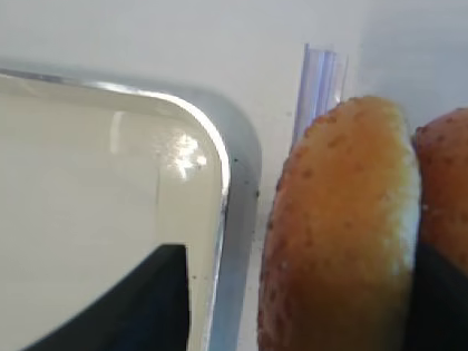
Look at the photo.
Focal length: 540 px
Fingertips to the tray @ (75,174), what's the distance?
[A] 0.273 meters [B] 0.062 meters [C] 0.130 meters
C
